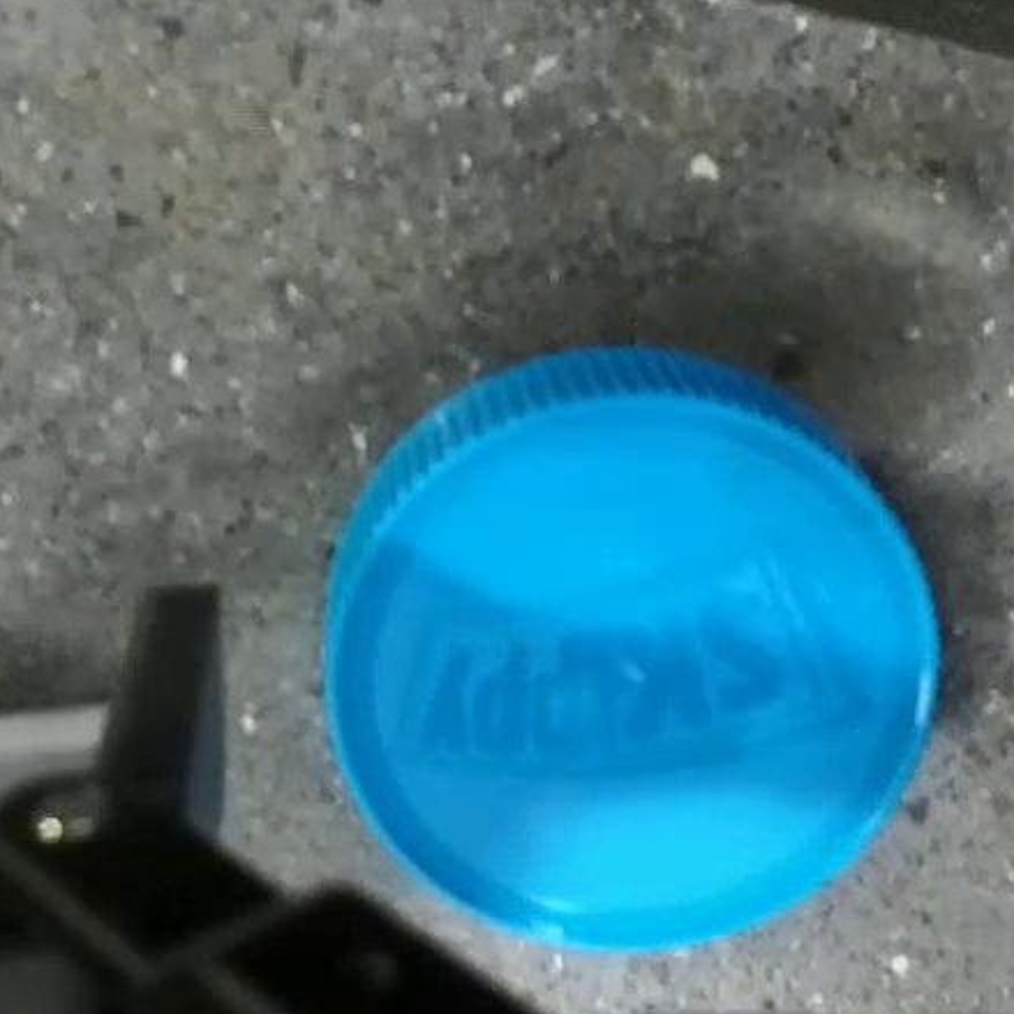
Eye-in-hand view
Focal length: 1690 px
Query: Teleop here, how wide is the blue lid so I can set the jaws? In cm, please. A rough figure will do.
Result: Measured across, the blue lid comes to 7 cm.
